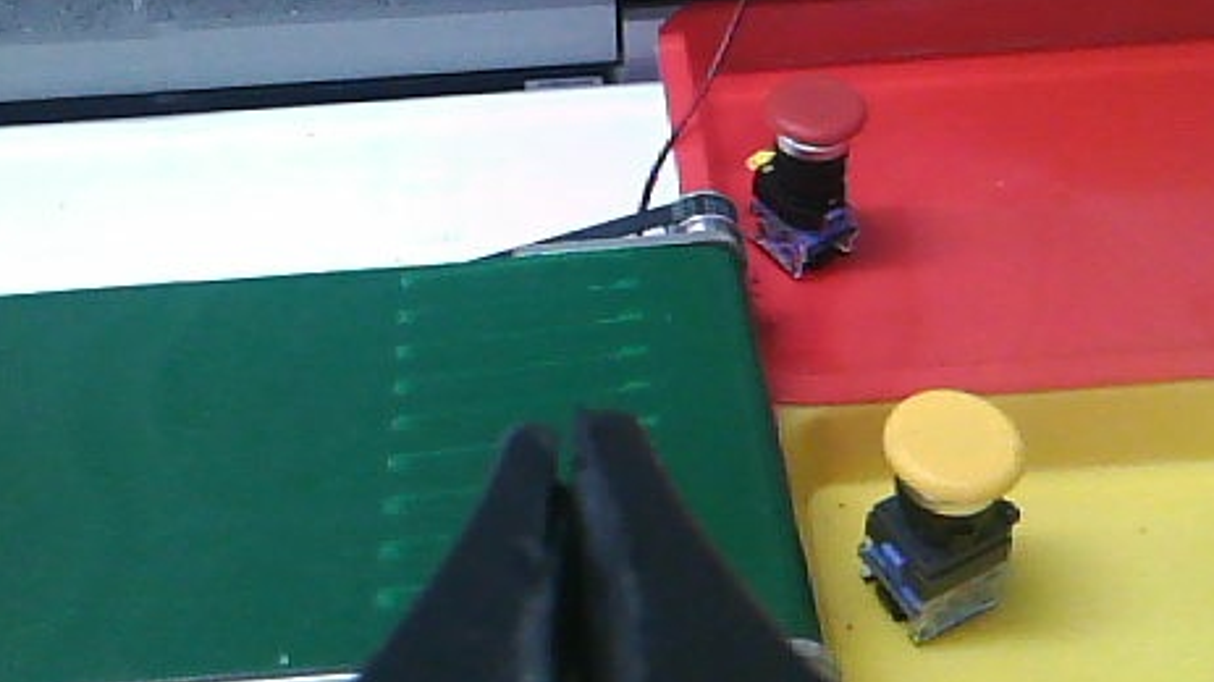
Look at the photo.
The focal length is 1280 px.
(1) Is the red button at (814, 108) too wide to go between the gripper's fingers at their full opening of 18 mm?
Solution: yes
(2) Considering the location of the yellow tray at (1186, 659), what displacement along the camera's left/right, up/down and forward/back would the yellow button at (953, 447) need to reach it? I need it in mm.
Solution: right by 76 mm; down by 68 mm; forward by 25 mm
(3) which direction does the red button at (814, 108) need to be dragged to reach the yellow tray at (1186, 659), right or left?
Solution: right
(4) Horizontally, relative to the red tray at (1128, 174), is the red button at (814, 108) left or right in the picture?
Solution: left
